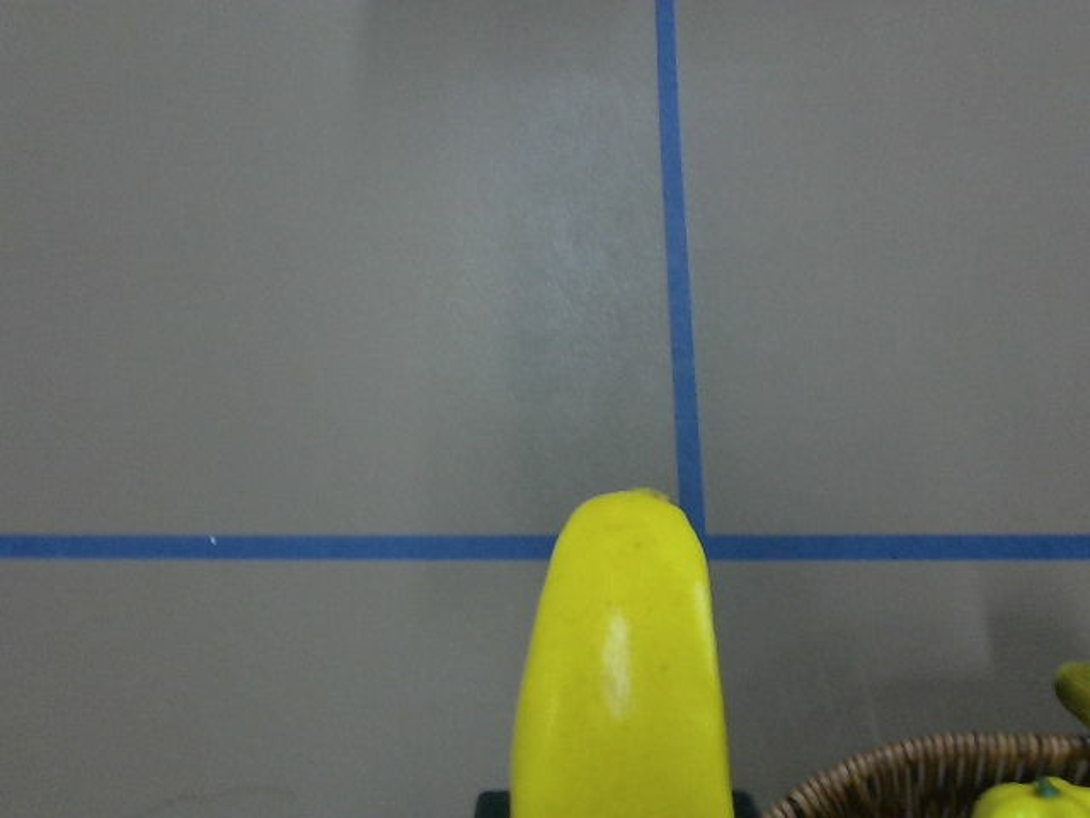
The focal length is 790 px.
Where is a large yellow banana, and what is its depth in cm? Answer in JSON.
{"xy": [619, 725], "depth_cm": 13.8}
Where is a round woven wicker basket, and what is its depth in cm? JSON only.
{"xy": [932, 776], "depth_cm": 25.6}
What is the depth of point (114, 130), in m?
0.420
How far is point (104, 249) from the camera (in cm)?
39.3
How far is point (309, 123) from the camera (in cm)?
41.2
